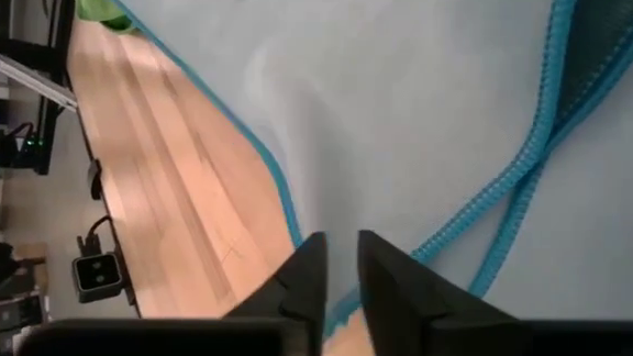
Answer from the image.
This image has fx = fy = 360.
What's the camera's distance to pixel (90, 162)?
About 52.2 centimetres.

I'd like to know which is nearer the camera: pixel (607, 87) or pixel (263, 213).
Pixel (607, 87).

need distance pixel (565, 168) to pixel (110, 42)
About 50.8 centimetres.

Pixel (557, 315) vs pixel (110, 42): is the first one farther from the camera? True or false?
False.

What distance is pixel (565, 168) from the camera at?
About 11.2 centimetres.

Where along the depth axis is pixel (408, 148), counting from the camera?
About 15.8 centimetres.

